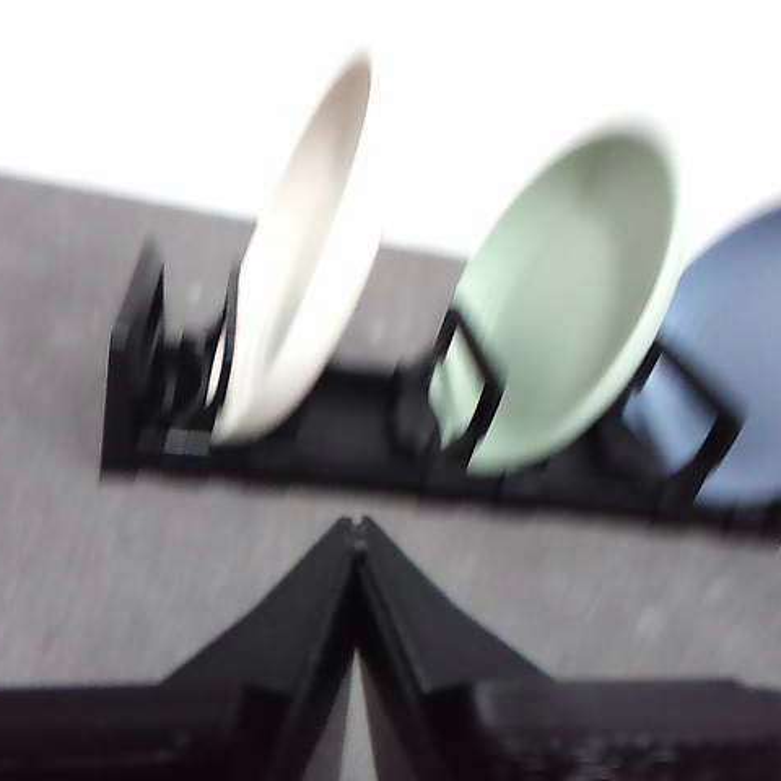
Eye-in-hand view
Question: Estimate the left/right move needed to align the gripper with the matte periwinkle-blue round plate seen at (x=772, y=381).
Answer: 26.0 cm to the right

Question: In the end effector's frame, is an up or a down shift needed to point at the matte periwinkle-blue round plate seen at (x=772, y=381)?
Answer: Down

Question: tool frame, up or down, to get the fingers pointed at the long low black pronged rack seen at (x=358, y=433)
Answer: Down

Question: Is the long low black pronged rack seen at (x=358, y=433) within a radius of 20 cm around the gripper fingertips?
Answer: Nope

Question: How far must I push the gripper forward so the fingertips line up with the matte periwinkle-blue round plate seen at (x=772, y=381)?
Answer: 33.3 cm

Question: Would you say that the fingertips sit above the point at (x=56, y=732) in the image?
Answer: Yep

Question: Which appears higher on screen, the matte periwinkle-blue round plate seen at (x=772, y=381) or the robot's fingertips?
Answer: The matte periwinkle-blue round plate seen at (x=772, y=381)

